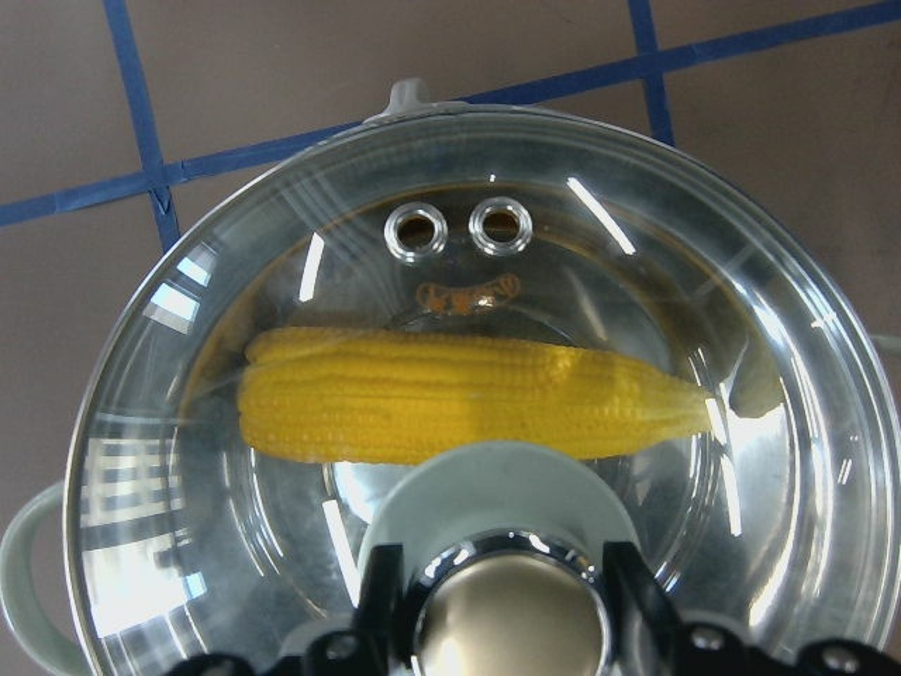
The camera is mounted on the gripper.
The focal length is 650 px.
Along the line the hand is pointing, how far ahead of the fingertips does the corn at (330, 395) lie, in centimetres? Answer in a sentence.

Moving straight along its axis, the tool tip reaches the level of the corn at (330, 395) after 7.1 cm.

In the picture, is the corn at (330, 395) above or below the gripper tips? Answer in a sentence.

In the picture, the corn at (330, 395) is above the gripper tips.

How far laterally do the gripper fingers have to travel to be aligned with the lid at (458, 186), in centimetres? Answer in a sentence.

The side-to-side move that centers the gripper on the lid at (458, 186) is 1.1 cm to the left.

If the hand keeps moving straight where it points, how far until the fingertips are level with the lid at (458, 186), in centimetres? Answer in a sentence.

The approach-axis offset between the TCP and the lid at (458, 186) is 4.4 cm.

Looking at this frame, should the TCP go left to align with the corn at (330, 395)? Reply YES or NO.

YES

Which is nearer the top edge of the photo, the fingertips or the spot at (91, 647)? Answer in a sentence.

The fingertips are nearer the top of the photo than the spot at (91, 647).

